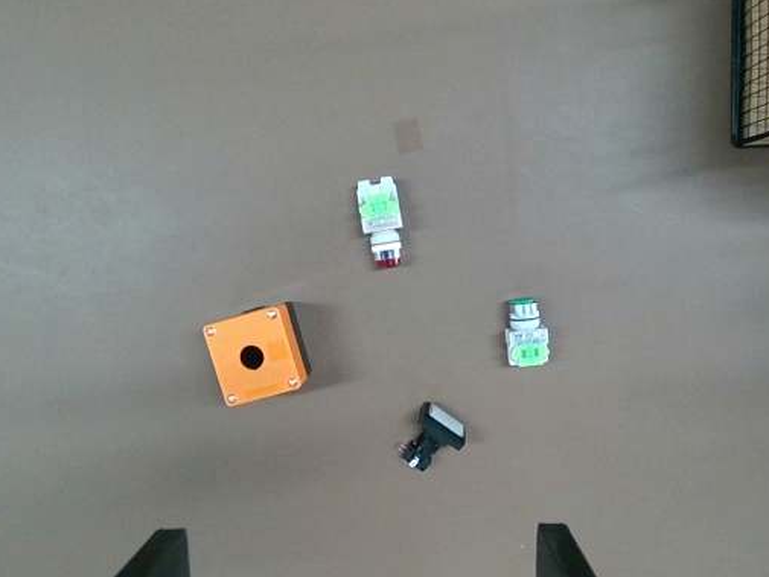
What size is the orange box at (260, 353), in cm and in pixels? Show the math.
Real span ~ 8.1 cm
Opposite edges: (215, 367), (302, 341)
Apparent span = sqrt((302 - 215)**2 + (367 - 341)**2) = 91 px
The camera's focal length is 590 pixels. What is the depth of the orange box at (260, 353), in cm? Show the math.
Distance = focal length * real span / apparent span = 590 * 8.1 / 91 = 52.5 cm
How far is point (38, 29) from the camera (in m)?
0.553
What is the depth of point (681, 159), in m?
0.566
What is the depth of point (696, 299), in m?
0.581
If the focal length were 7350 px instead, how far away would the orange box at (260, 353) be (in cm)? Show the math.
Distance = focal length * real span / apparent span = 7350 * 8.1 / 91 = 654.2 cm
